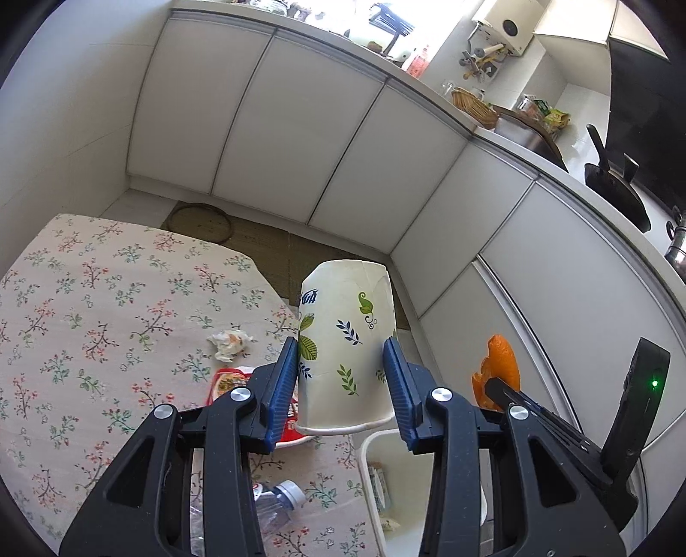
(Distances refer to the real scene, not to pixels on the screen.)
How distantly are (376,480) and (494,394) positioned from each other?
42.0 centimetres

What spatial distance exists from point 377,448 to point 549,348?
44.0 cm

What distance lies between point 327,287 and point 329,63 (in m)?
0.835

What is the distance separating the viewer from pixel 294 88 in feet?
2.159

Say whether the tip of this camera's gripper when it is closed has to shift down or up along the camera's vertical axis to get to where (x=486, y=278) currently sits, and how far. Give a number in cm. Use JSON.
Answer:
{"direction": "up", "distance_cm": 3.9}

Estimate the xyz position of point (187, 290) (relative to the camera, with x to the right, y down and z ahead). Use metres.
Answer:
(-0.227, 0.015, 0.342)

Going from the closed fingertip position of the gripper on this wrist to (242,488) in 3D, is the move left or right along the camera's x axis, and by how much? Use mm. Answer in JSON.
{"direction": "left", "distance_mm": 22}

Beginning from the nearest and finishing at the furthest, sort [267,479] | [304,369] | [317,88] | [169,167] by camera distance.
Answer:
[304,369] → [267,479] → [317,88] → [169,167]

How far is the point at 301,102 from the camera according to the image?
693 millimetres

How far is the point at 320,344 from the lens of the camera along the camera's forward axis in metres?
0.109

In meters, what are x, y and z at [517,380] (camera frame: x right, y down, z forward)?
(0.150, 0.086, 0.178)

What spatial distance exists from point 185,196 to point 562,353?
127.4 cm

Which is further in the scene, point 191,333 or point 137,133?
point 137,133

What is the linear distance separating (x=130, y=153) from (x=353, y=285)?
3.496 ft

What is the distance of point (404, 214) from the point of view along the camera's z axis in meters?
1.043

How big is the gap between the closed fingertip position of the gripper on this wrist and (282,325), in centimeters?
29.5

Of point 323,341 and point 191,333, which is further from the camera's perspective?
point 191,333

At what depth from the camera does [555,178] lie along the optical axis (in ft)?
1.585

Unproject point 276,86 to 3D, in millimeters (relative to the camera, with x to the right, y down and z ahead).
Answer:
(-204, -601, 641)

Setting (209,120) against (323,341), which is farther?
(209,120)

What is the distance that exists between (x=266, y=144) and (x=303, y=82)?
0.243 metres

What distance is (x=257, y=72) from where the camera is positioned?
59.6 cm

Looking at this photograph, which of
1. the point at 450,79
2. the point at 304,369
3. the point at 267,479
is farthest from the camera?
the point at 450,79

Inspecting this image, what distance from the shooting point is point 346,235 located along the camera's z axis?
1.084 metres

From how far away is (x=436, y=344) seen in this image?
31.39 inches

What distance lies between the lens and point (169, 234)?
38.5 cm

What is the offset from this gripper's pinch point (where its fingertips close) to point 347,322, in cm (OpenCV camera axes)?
(0.3, -1.7, -1.9)
